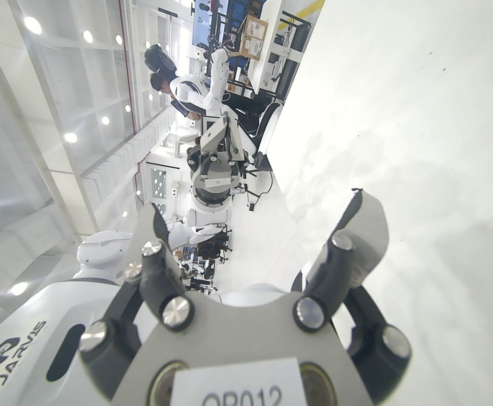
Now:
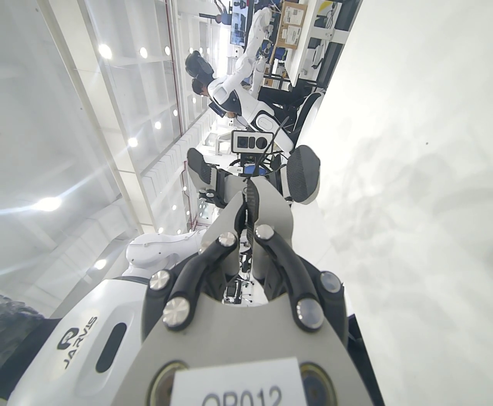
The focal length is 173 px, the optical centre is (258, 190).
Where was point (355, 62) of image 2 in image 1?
[308, 78]
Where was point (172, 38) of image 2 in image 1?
[125, 27]
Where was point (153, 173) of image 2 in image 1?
[97, 174]
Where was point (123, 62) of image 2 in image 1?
[59, 42]
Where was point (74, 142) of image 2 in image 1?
out of view
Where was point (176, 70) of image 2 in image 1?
[129, 62]
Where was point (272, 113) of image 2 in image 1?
[236, 118]
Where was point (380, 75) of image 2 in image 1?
[325, 89]
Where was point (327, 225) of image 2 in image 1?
[289, 213]
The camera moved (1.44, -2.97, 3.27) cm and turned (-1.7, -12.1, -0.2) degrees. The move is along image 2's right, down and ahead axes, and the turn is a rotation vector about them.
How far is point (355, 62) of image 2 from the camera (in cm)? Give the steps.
Same point in image 1: (308, 78)
Lens distortion: small
Without the rotation = (308, 78) rotated by (1.7, 12.1, 0.2) degrees = (353, 60)
Parallax in x = 353 - 355 = -2 px, too small to triangulate
Estimated depth ≈ 31.0 cm
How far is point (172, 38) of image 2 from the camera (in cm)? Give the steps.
Same point in image 1: (125, 27)
Lens distortion: small
Without the rotation = (125, 27) rotated by (1.7, 12.1, 0.2) degrees = (174, 38)
Parallax in x = 174 - 172 = 2 px, too small to triangulate
Estimated depth ≈ 377.6 cm
